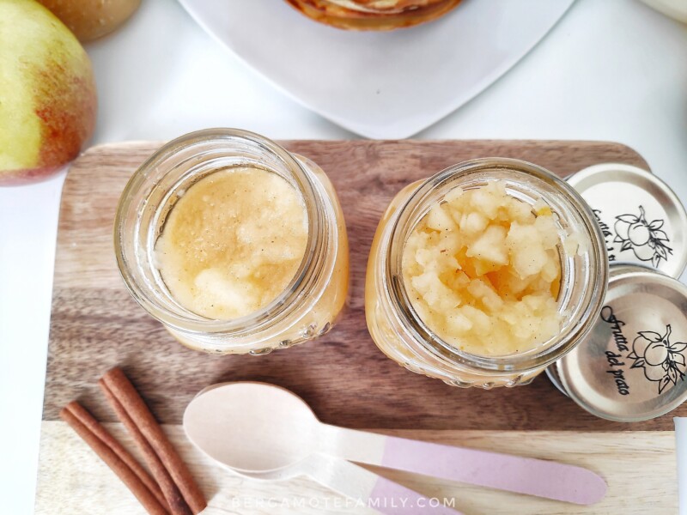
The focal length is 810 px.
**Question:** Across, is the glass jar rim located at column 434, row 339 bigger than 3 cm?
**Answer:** Yes

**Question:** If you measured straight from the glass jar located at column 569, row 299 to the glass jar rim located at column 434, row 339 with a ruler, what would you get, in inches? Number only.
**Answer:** 1.9

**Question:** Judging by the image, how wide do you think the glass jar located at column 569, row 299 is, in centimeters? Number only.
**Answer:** 7.4

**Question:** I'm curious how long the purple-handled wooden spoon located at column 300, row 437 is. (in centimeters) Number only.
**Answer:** 15.7

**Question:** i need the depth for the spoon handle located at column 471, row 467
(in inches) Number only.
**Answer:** 11.7

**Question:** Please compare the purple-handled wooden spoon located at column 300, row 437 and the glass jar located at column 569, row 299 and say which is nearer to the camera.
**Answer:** glass jar

